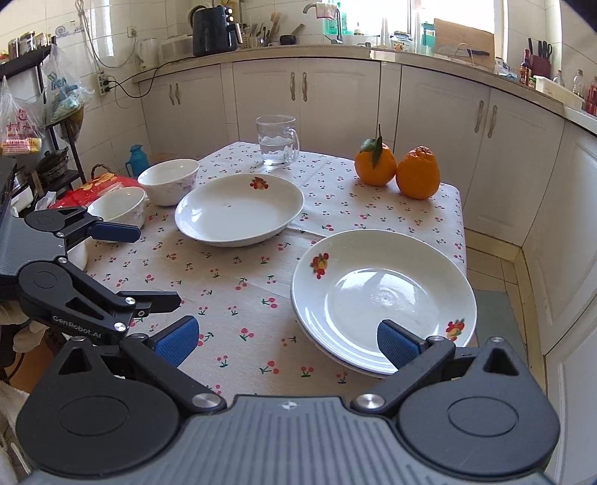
- Say whether the spot at (234, 155) sits closer to the lens than the spot at (436, 272) does.
- No
- Let me know the depth of the spot at (53, 202).
- 85.0 cm
- Quick one: depth of the spot at (101, 66)?
- 113.2 cm
- Give me the depth of the spot at (228, 42).
- 115.0 cm
